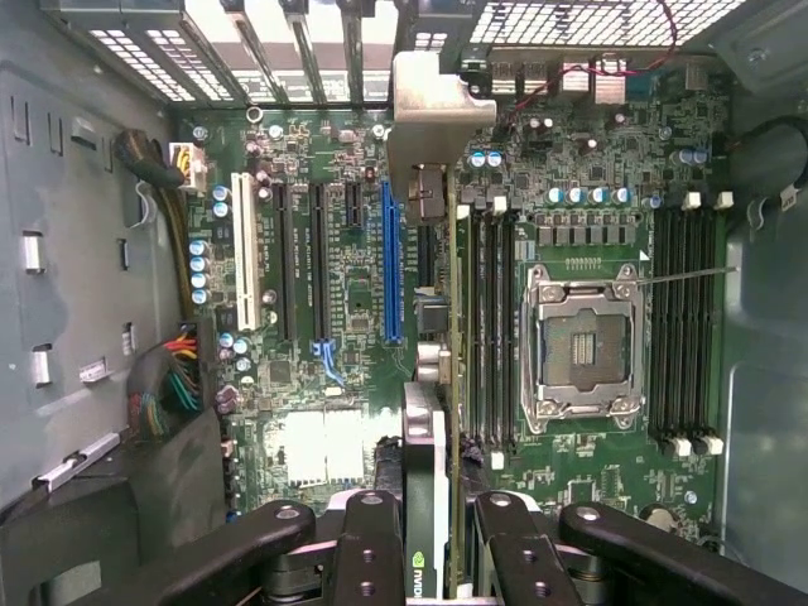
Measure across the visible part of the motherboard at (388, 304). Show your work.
True size ≈ 31.4 cm
Edges: (196, 302), (720, 310)
Size in pixels = √((720 - 196)² + (310 - 302)²) = 524 px
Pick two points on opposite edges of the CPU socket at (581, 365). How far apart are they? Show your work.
True size ≈ 8.3 cm
Edges: (580, 281), (582, 417)
Size in pixels = √((582 - 580)² + (417 - 281)²) = 136 px
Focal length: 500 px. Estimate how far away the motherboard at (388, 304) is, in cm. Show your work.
Distance = focal length · true size / size in pixels = 500 · 31.4 / 524 = 30.0 cm
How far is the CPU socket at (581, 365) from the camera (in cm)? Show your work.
Distance = focal length · true size / size in pixels = 500 · 8.3 / 136 = 30.5 cm
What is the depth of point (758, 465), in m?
0.286
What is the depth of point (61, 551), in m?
0.157
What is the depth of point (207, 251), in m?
0.281
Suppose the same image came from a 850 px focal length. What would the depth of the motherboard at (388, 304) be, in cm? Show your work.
Distance = focal length · true size / size in pixels = 850 · 31.4 / 524 = 50.9 cm
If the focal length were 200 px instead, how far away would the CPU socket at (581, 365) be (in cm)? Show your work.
Distance = focal length · true size / size in pixels = 200 · 8.3 / 136 = 12.2 cm
